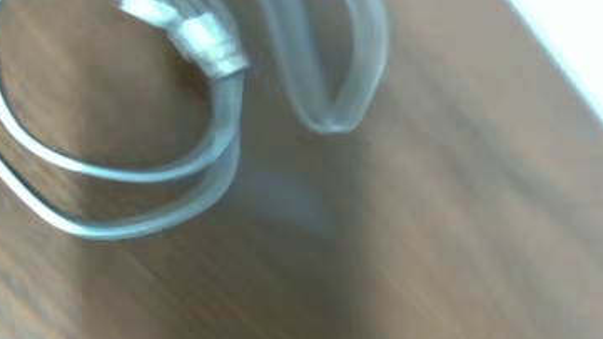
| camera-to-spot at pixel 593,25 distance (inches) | 12.1 |
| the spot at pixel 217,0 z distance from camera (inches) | 9.7 |
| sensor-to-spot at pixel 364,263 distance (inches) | 10.1 |
